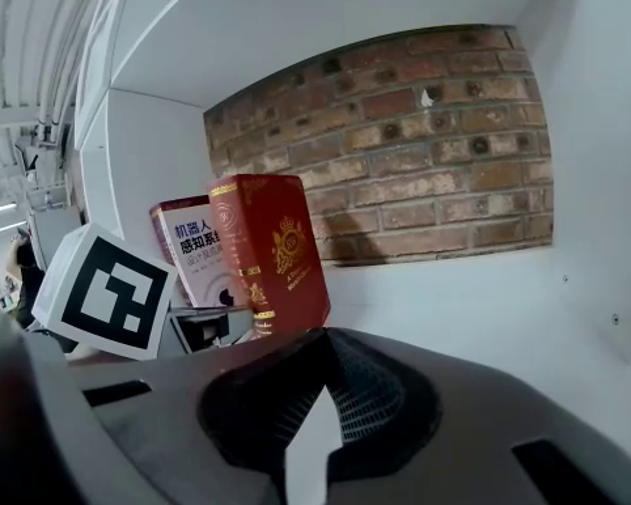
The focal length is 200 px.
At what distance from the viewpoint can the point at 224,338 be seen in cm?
16.0

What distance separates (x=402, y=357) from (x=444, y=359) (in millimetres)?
18

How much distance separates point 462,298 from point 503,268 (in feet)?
0.316

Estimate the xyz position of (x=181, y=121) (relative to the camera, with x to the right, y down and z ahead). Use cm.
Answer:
(-29.9, -28.0, 33.4)

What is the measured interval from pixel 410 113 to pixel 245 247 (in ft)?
1.261

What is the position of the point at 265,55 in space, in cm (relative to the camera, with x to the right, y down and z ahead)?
(-9.5, -34.5, 25.0)

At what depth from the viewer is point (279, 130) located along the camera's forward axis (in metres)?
0.413

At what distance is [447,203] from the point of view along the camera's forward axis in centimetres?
34.3

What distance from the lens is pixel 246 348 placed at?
84 millimetres

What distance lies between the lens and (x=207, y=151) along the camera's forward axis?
0.407 metres

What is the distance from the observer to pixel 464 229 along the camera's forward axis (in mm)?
347

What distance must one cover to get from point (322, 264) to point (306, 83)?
1.417 feet

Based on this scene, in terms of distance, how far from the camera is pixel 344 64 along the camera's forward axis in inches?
12.20

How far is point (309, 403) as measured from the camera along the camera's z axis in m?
0.098

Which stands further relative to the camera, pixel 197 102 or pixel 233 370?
pixel 197 102

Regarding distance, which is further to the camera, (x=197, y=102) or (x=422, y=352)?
(x=197, y=102)

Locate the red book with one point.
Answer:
[272, 250]

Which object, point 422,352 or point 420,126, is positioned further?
point 420,126
